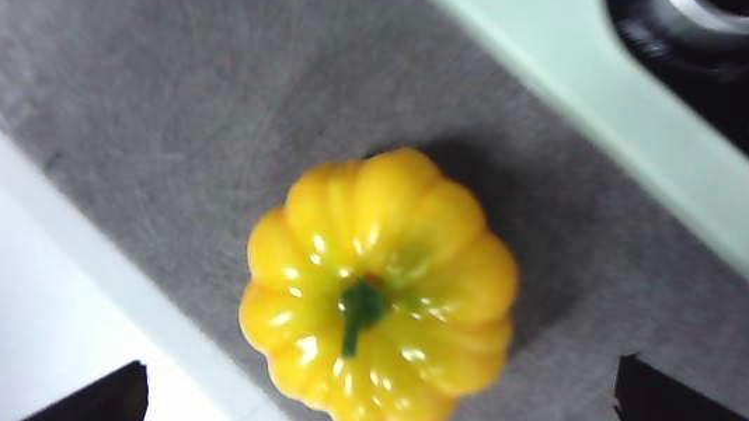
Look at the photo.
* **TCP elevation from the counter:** 10 cm.
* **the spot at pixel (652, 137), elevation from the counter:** 5 cm.
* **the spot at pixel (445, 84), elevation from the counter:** 0 cm.
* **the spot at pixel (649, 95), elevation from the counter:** 6 cm.
